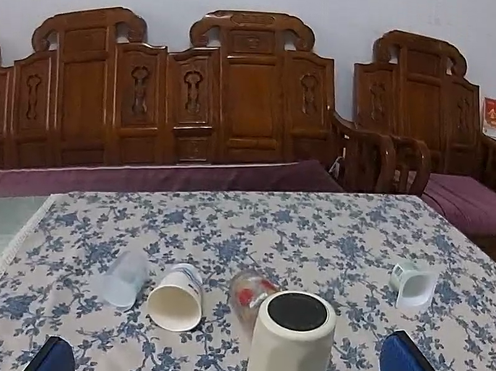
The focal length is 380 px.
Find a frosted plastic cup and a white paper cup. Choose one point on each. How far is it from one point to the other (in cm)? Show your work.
Frosted plastic cup: pixel (127, 274), depth ≈ 51.9 cm
White paper cup: pixel (175, 300), depth ≈ 47.4 cm
Gap in the image plane ≈ 7.8 cm
Depth gap = 51.9 − 47.4 = 4.5 cm
Distance = √(gap in the image plane² + depth gap²) = √(7.8² + 4.5²) = 9.0 cm
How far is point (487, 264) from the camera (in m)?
0.656
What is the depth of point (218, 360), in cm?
44.2
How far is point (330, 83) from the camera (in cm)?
149.2
